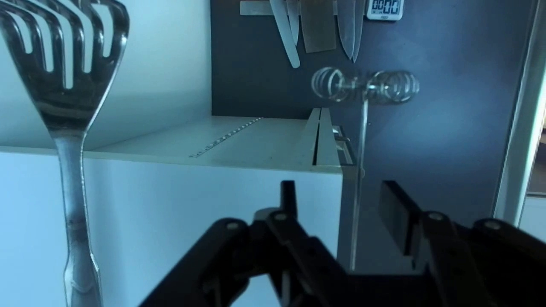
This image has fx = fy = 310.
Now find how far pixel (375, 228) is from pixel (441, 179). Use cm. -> about 22.3 cm
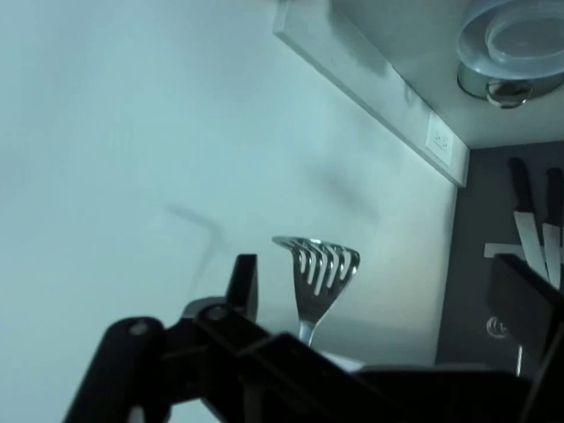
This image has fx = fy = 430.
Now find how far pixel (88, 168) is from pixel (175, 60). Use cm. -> about 16.5 cm
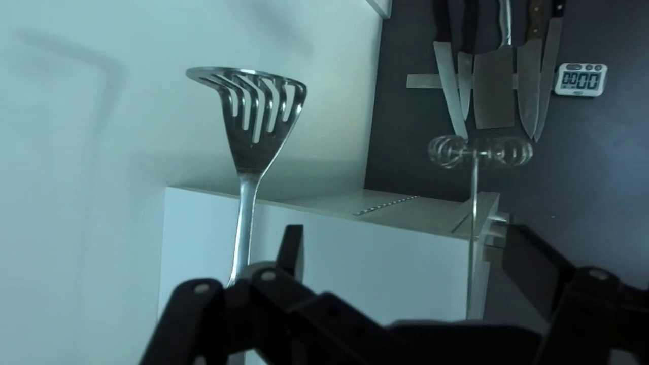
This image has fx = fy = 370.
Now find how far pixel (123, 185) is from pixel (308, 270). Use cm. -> about 19.8 cm
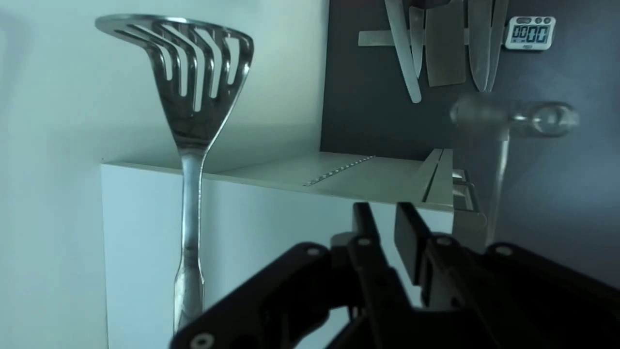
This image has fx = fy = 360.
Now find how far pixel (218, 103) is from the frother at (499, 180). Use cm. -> about 73.3 cm
